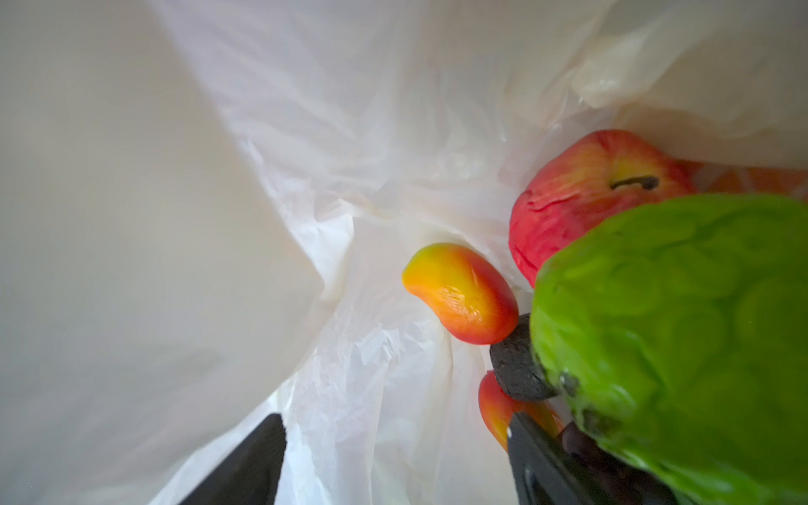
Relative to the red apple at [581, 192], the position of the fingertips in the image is lower.
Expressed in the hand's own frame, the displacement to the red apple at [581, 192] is 3 inches right, 2 inches up and 2 inches forward.
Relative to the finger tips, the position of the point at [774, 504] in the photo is lower.
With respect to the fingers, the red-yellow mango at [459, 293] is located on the right.
